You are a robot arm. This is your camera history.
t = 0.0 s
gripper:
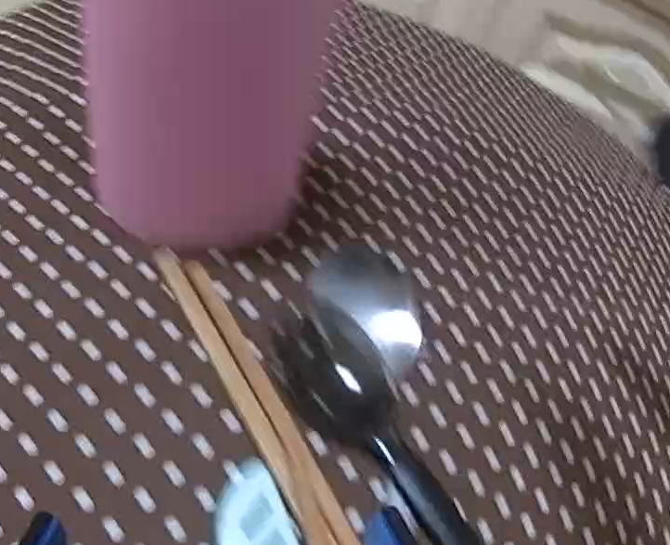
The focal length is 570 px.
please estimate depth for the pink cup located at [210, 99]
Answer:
0.158 metres
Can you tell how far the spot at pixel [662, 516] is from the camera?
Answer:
0.185 metres
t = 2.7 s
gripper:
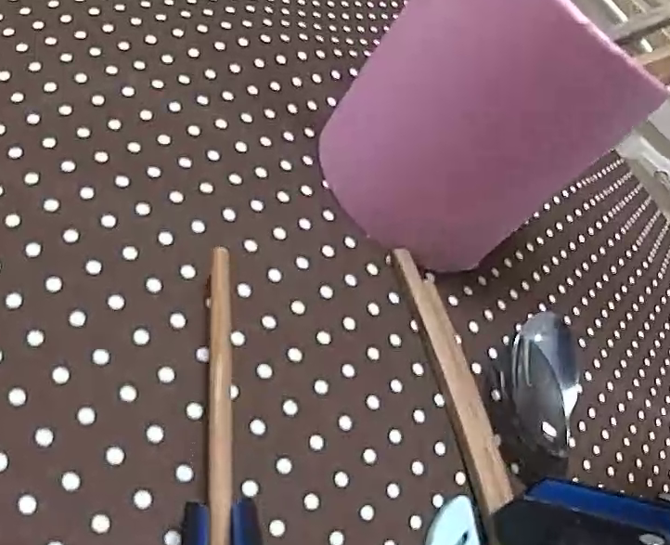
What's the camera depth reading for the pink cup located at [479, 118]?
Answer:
0.173 metres
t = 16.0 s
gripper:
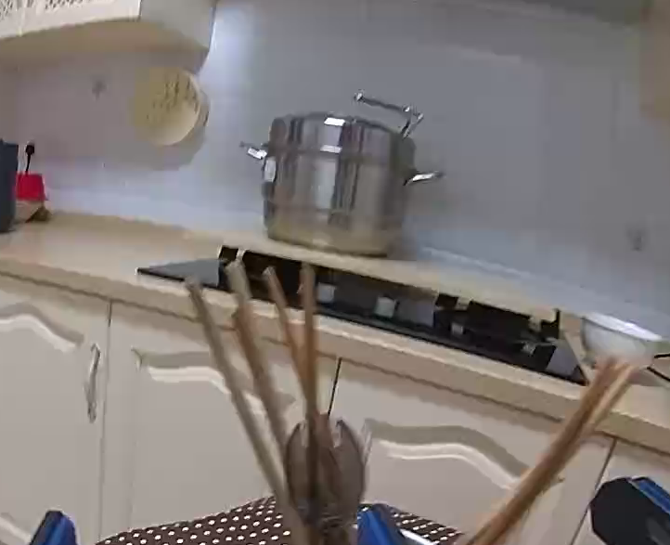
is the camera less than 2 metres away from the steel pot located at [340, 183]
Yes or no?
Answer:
yes
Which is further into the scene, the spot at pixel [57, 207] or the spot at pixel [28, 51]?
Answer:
the spot at pixel [57, 207]
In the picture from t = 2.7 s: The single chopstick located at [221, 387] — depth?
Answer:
0.143 metres
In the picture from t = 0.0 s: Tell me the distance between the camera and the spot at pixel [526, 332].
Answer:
0.221 metres
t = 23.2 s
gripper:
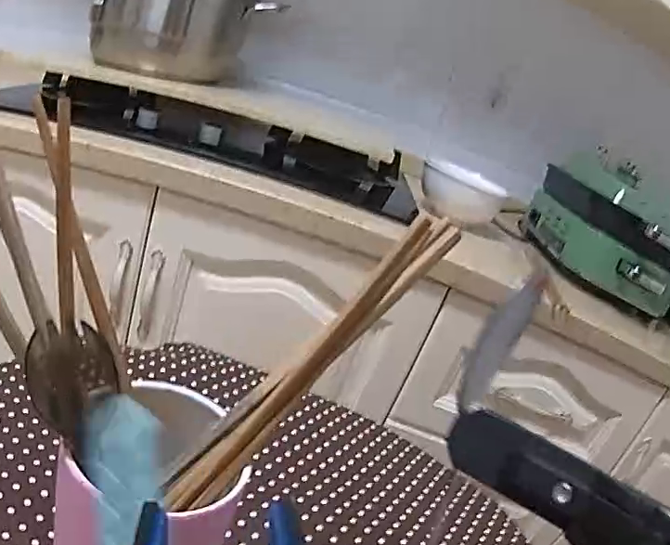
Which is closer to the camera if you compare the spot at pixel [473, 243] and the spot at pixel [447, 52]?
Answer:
the spot at pixel [473, 243]
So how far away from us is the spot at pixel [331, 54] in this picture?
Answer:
1.180 metres
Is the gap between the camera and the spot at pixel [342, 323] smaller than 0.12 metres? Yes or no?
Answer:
no
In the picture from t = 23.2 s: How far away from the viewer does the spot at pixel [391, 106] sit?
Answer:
1.209 metres
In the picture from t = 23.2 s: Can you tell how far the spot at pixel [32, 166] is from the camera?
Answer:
0.714 metres
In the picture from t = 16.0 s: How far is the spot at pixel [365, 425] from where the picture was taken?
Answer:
0.783 metres
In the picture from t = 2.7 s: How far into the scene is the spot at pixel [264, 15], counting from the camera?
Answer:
0.265 metres
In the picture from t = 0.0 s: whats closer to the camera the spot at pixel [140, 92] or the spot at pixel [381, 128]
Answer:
the spot at pixel [140, 92]
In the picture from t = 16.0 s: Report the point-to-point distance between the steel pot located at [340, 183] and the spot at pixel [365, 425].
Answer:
0.426 metres
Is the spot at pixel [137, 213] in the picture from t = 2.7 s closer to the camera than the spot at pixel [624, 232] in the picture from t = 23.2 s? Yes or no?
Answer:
yes
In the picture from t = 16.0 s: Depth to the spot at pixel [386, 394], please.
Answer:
0.770 metres
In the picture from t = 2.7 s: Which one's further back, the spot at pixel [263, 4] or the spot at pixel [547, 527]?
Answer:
the spot at pixel [263, 4]
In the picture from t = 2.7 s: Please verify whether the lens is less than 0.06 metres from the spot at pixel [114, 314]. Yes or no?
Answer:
no
